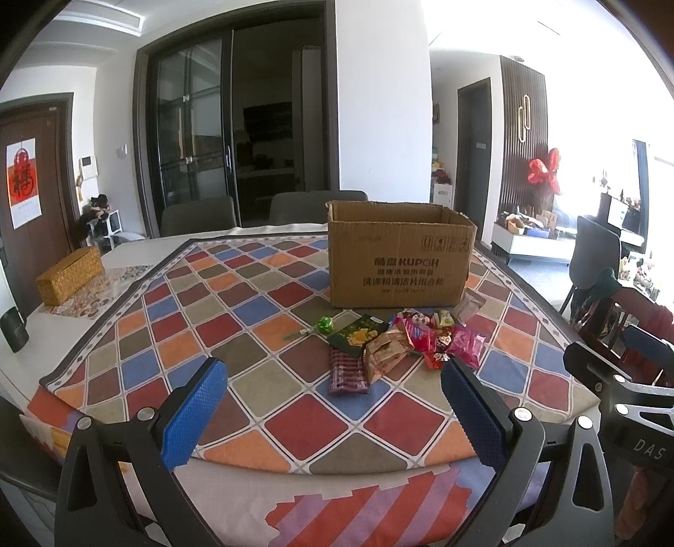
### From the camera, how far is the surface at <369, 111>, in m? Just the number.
1.30

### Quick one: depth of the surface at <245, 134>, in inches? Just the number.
104

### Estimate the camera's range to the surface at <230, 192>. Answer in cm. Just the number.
164

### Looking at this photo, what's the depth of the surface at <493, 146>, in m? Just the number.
2.12

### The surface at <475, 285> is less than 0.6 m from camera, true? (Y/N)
Y.

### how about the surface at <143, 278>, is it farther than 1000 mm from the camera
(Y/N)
N.

